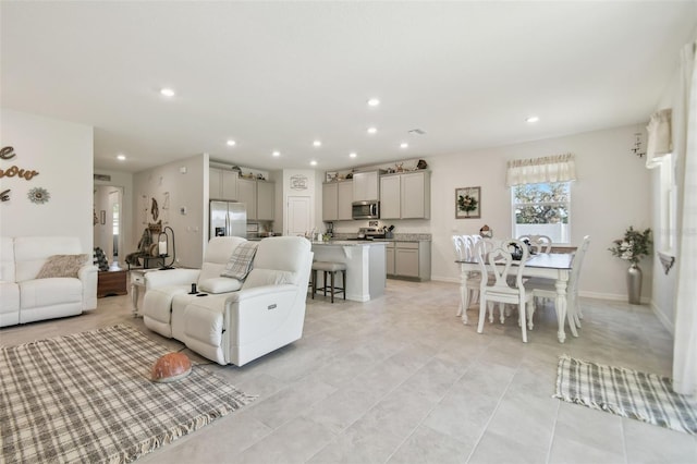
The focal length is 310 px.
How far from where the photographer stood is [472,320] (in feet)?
12.3

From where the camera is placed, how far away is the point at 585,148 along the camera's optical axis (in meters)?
5.13

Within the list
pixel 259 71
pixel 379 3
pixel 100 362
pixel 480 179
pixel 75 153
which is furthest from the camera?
pixel 480 179

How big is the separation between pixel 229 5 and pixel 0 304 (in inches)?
156

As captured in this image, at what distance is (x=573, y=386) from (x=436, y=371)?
0.93 m

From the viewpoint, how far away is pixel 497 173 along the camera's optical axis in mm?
5984

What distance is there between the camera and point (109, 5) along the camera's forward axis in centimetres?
221

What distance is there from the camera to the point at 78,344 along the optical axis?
2.99m

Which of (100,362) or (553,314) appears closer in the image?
(100,362)

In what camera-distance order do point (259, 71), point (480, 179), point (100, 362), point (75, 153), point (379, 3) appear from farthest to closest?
point (480, 179)
point (75, 153)
point (259, 71)
point (100, 362)
point (379, 3)

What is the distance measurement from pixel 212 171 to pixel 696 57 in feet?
24.1

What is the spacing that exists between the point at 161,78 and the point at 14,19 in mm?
1078

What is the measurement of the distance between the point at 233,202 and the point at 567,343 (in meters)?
6.58

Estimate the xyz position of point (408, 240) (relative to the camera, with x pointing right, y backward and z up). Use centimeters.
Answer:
(132, -679, -18)

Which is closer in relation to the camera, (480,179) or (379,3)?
(379,3)

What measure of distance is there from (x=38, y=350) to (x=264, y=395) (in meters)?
2.40

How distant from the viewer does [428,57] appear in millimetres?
2861

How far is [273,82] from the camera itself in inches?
132

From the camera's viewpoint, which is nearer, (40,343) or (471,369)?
(471,369)

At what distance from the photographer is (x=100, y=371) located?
7.94ft

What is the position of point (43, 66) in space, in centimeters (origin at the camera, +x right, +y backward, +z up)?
(-298, -303, 161)

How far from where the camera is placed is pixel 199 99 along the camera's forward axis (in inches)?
150

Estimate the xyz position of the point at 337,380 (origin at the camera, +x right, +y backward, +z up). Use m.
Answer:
(-0.08, -2.29, -1.09)
